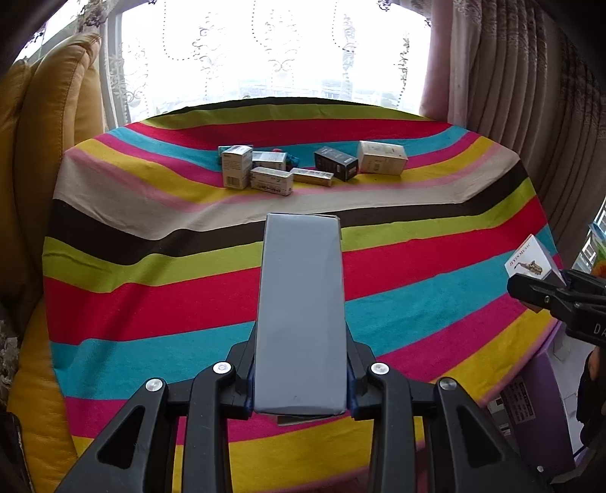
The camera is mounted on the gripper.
The slim gold box seen at (311, 176) is less than 0.29 metres from camera, true? No
The cream rectangular box seen at (381, 157) is less than 0.32 metres from camera, true? No
The multicoloured striped cloth seen at (435, 212) is less than 0.14 metres from camera, true? No
The black box seen at (336, 163) is less than 0.26 metres from camera, true? No
The tall plain grey-blue cardboard box seen at (300, 311) is less than 0.2 metres from camera, true? Yes
The spot at (274, 209) is less than 0.21 metres from camera, true? No
Could you estimate how far the spot at (335, 237) is from the camera? Reply in plain English. Roughly 0.104 metres.
